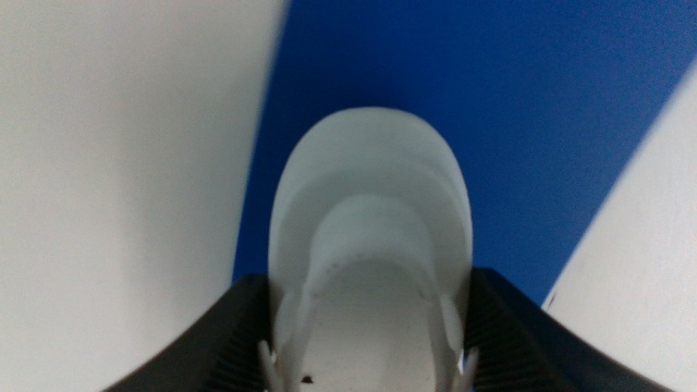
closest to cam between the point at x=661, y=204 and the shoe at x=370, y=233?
shoe at x=370, y=233

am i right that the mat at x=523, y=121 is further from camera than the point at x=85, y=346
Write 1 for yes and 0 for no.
0

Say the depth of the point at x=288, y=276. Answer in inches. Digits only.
4.8

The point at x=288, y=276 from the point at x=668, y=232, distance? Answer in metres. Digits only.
0.106

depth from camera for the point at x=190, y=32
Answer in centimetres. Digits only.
11.9

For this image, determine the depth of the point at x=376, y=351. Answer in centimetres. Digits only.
11.2

